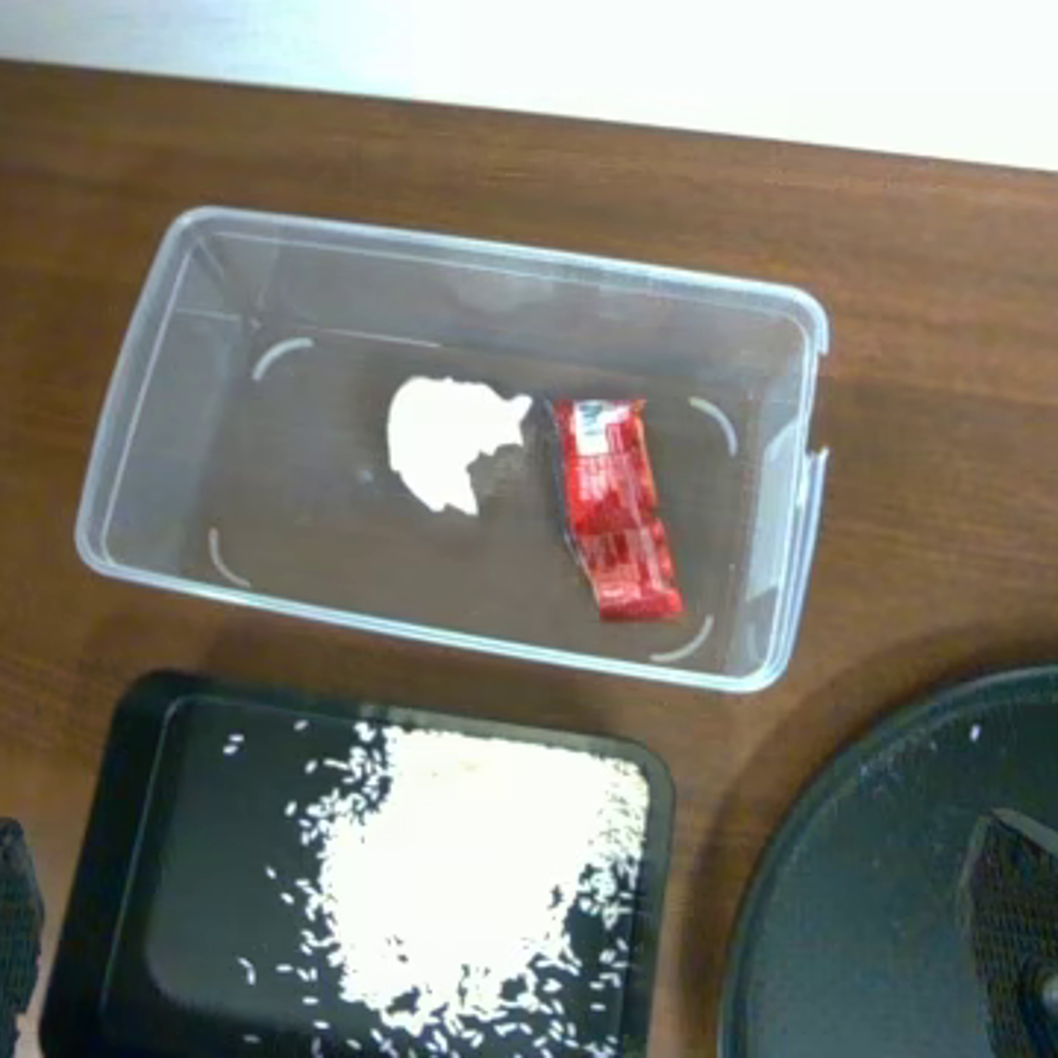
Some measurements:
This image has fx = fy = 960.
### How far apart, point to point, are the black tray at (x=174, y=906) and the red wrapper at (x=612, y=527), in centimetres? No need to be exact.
~29 cm

